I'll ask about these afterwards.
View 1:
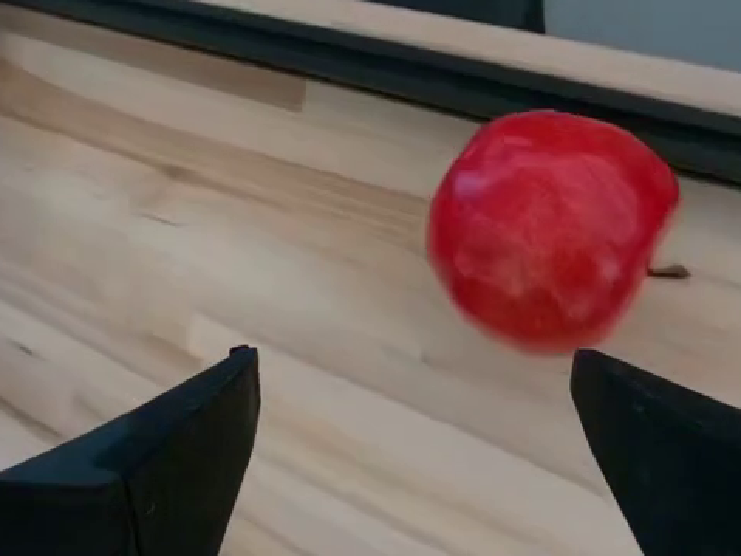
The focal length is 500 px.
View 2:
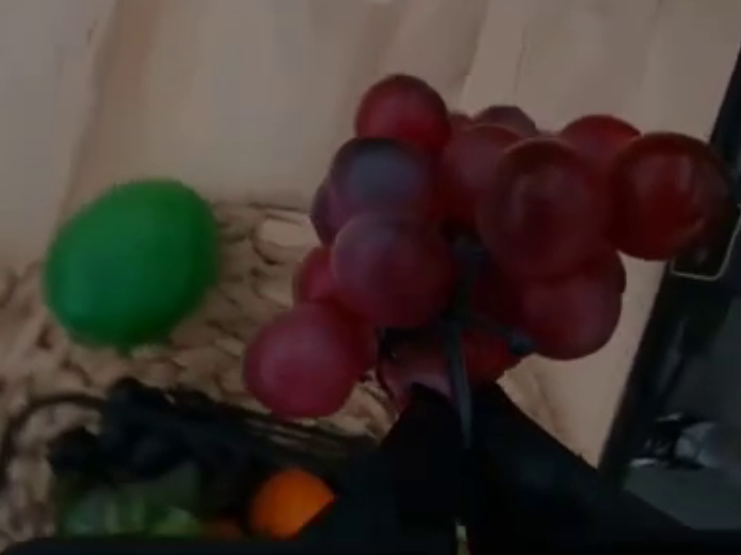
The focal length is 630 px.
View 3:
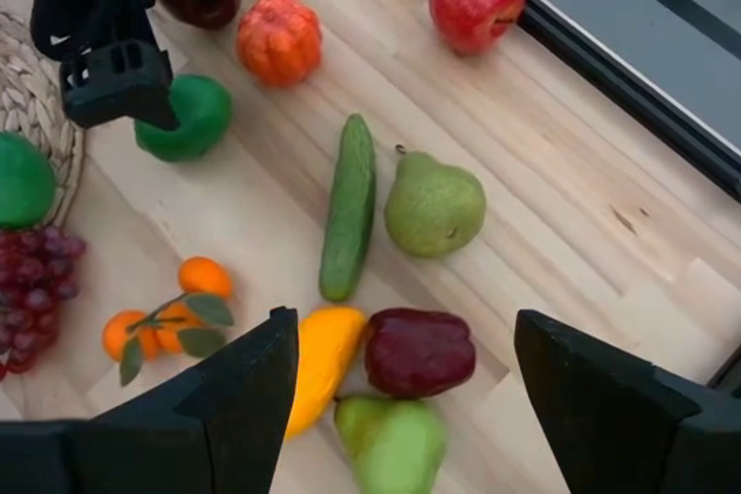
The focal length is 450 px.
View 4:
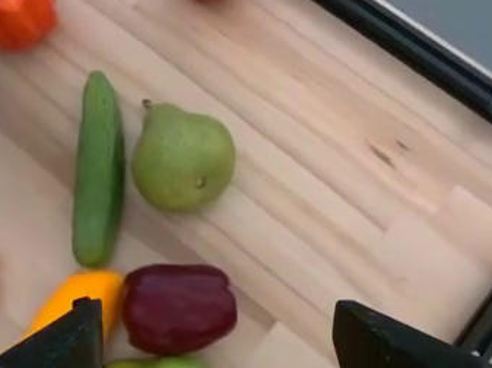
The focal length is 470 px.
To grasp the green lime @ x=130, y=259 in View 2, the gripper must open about 8.2 cm.
